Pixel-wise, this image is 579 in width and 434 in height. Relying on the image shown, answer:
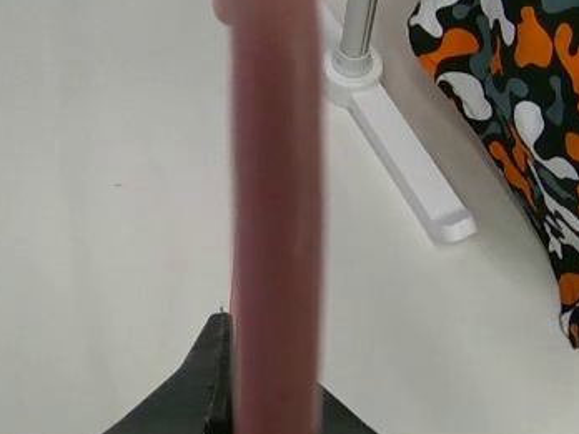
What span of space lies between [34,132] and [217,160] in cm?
16.3

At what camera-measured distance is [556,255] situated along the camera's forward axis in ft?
1.636

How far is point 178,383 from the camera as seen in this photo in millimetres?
100

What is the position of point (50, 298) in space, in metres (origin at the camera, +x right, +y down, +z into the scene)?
(-0.182, 0.062, 0.482)

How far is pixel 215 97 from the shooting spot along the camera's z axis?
589 mm

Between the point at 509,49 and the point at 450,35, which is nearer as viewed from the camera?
the point at 509,49

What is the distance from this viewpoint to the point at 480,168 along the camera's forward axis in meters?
0.566

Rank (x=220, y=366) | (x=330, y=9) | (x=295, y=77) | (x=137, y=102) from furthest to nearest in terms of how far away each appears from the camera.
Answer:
(x=330, y=9)
(x=137, y=102)
(x=220, y=366)
(x=295, y=77)

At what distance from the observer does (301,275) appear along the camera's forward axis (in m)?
0.068

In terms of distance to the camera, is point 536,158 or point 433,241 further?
point 433,241

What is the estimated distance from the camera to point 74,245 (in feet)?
1.660

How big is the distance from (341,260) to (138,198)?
173mm

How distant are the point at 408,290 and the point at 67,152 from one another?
307mm

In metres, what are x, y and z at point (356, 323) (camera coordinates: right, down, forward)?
(0.050, 0.080, 0.488)

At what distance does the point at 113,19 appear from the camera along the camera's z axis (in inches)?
24.83

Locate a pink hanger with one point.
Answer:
(272, 180)

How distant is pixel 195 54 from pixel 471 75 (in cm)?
25.8

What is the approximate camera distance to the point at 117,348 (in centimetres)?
46.6
